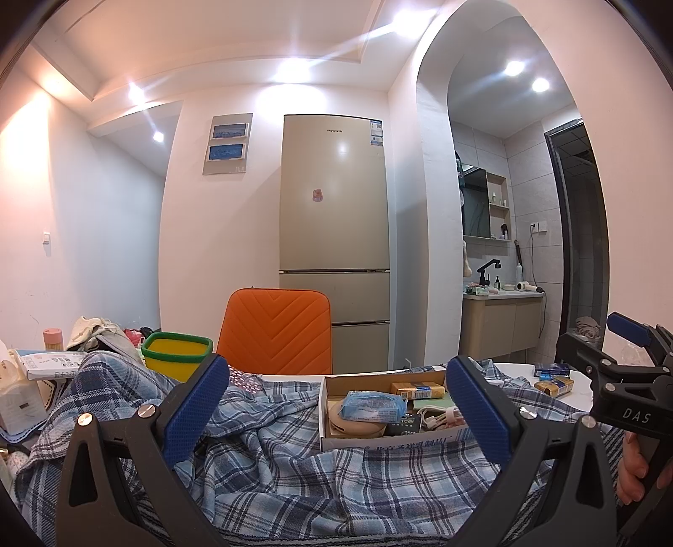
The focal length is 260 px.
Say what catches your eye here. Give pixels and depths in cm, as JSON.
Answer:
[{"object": "orange chair", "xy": [276, 332], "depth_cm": 74.4}, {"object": "shallow cardboard box", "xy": [379, 440], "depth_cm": 26.0}, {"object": "crumpled blue plaid shirt", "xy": [295, 467], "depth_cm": 22.5}, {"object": "fridge", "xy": [335, 235], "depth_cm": 118.2}]

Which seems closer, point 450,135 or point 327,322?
point 327,322

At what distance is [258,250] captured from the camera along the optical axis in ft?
5.34

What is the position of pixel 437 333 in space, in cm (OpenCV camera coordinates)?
(57.7, 29.4, 135.7)

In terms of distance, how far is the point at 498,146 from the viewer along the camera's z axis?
1.89m

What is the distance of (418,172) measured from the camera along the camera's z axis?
1.39 meters

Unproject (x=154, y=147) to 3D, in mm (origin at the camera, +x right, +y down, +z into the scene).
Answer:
(-2116, -1559, 2170)

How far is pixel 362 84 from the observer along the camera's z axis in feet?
5.33

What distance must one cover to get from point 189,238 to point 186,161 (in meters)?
0.59

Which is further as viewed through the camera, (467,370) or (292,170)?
(292,170)

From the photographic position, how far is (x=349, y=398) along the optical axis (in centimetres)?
31.1

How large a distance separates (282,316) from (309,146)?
86.2 cm

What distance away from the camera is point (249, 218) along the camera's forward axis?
1.61 m

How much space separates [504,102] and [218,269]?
2548 mm

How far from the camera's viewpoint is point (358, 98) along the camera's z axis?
1682mm

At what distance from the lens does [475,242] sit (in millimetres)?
1851

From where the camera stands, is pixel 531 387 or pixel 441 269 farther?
pixel 441 269

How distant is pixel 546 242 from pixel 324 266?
183.2cm
